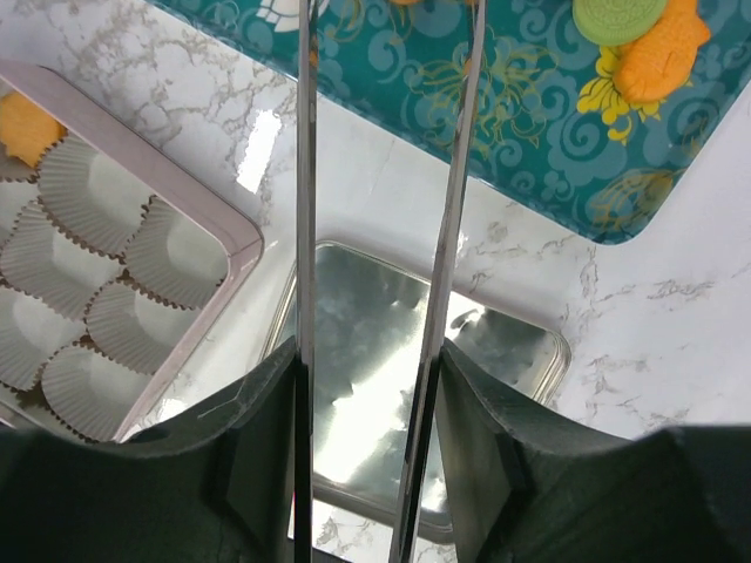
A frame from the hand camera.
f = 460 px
[INFO] L/R of the teal tray seen at column 595, row 161 w.r.t. gripper: Right.
[INFO] forward TCP travel left to the teal tray seen at column 595, row 161: 0.15m.
